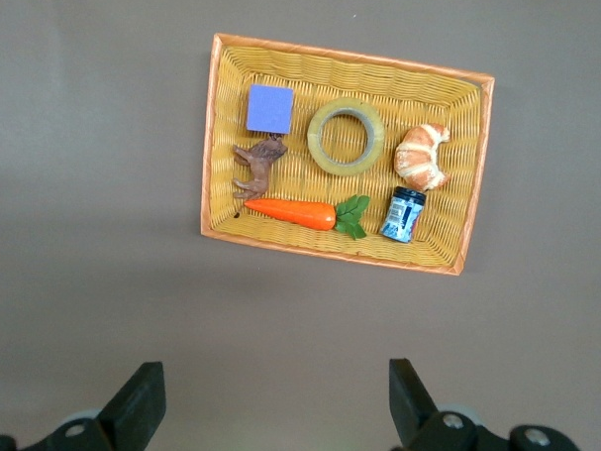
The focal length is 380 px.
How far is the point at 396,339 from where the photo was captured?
0.642 meters

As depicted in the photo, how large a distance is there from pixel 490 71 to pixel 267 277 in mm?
471

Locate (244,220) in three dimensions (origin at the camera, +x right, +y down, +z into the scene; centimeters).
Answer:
(-8.8, -0.8, 60.0)

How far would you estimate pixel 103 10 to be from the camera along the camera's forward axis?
0.579m

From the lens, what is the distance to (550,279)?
2.036ft

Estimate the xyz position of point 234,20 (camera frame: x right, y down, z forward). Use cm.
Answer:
(-10.0, -31.0, 57.6)

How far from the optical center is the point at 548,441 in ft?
0.301

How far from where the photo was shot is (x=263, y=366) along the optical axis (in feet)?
2.143

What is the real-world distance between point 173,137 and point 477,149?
1.504 ft

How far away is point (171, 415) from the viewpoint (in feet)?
2.195

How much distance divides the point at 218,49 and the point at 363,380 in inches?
22.29

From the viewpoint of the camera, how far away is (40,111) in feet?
1.978

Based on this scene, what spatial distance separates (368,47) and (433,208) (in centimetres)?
26.7

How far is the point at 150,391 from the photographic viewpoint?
0.135m

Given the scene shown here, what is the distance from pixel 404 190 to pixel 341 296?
0.201 m

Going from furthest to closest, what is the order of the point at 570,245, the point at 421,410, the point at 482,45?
1. the point at 570,245
2. the point at 482,45
3. the point at 421,410

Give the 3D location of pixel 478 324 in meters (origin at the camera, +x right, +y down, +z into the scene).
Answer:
(0.298, 0.166, 0.635)

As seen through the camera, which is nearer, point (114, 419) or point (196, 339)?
point (114, 419)

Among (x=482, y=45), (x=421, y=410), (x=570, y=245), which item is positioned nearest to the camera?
(x=421, y=410)

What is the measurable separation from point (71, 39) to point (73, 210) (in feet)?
0.871

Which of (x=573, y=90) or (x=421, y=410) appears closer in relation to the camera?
(x=421, y=410)

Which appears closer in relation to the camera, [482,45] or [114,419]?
[114,419]

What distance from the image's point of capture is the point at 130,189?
24.31 inches
